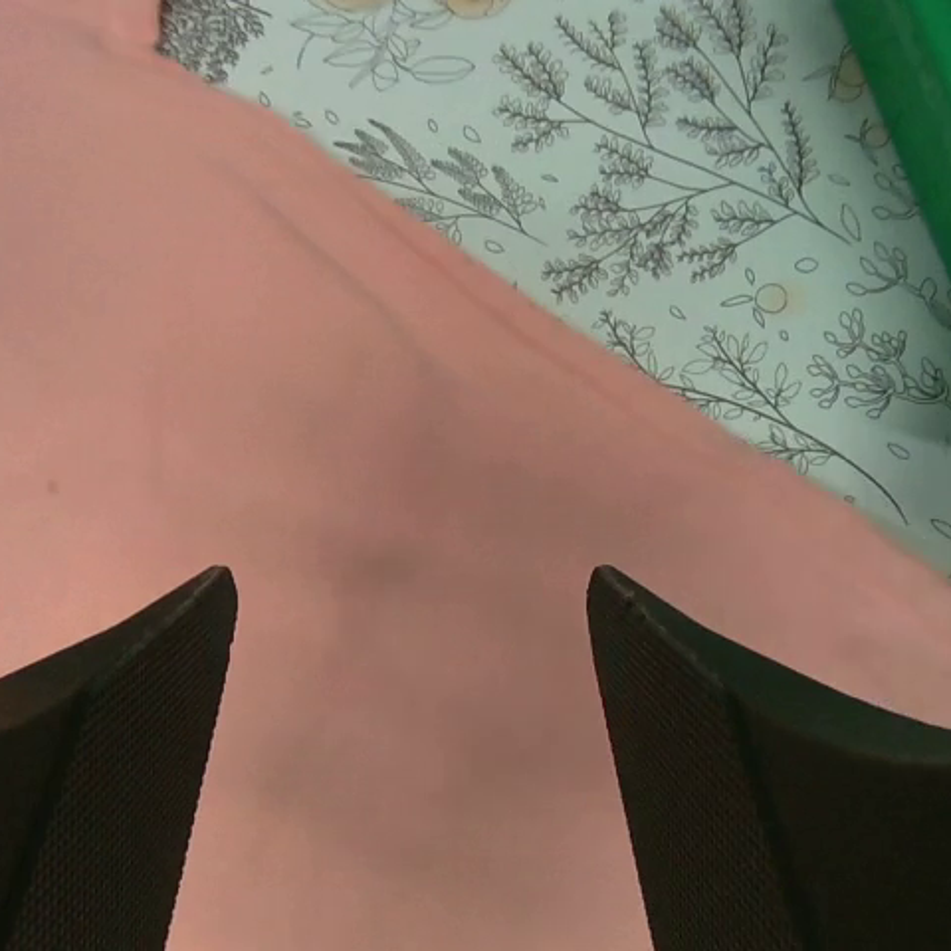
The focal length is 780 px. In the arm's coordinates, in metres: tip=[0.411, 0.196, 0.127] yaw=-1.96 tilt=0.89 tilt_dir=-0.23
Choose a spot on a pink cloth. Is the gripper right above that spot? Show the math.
Pink cloth: pixel (119, 345)
Going straight down, the gripper lands at: (477, 543)
Gap right in the picture ≈ -0.127 m
Gap up in the picture ≈ 0.069 m
Picture right, in the arm's axes = (cos(yaw), sin(yaw)) = (cos(-1.96), sin(-1.96)) = (-0.379, -0.925)
Picture up, in the arm's axes = (-sin(yaw), cos(yaw)) = (0.925, -0.379)
Move = gap right × picture right + gap up × picture up = -0.127 × (-0.379, -0.925) + 0.069 × (0.925, -0.379) = (0.112, 0.091) m
Target = tip + move = (0.411, 0.196) + (0.112, 0.091) = (0.523, 0.287) m
Length of the move = √(0.112² + 0.091²) = 0.144 m
Lined up (within 0.02 m)? 0.144 ≥ 0.02, so no
